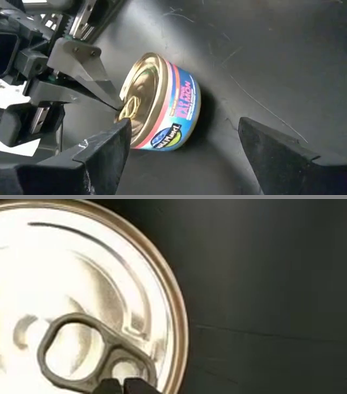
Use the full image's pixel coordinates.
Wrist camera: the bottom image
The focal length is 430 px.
For this photo, is pixel (7,369) or pixel (307,352) closer to the camera?
pixel (7,369)
Which is closer: pixel (177,253), the can lid at (29,338)?
the can lid at (29,338)
Pixel (312,319) — depth? [inches]
approximately 6.7 in
is pixel (42,235) nearer to camera compared to pixel (228,240)
Write 1 for yes and 0 for no.
1
What distance is there between pixel (318,281) and the can lid at (29,338)? [inches]
approximately 4.5 in
How far back from the lens is pixel (318,281)? [inches]
approximately 7.1 in
Give an estimate of the distance between pixel (177,253) and pixel (228,240). [inches]
approximately 0.9 in
